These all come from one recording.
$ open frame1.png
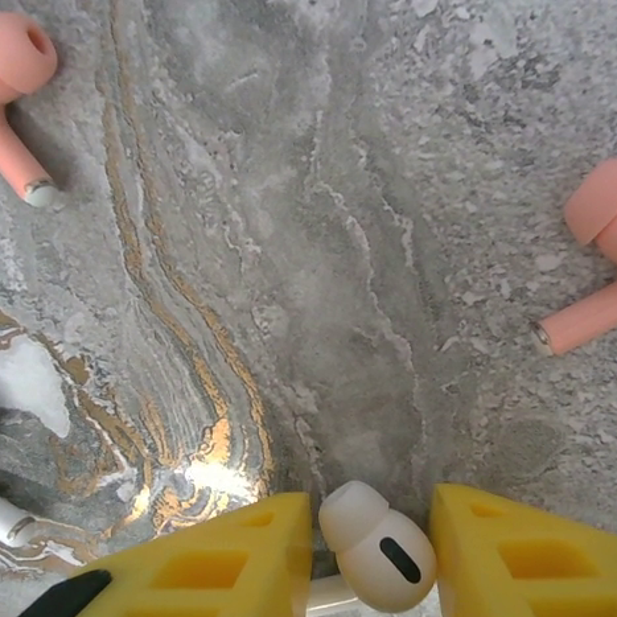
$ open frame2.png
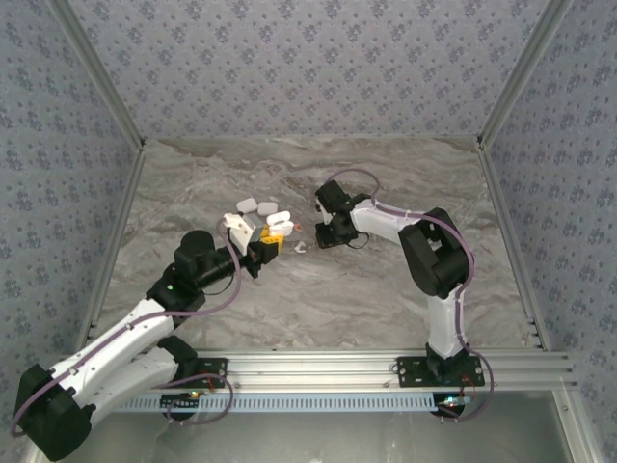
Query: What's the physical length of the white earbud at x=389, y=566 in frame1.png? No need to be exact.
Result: Around 23 millimetres long.
